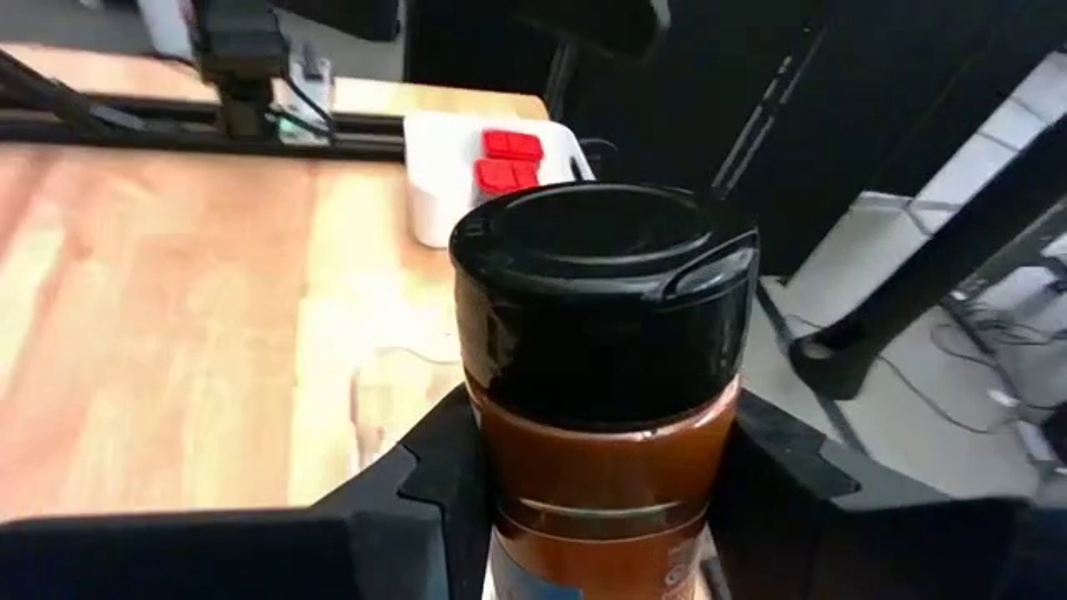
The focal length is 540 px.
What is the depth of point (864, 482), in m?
0.06
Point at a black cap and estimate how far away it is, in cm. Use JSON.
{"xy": [606, 267], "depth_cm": 6.8}
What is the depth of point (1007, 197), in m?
1.24
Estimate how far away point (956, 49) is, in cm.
144.5
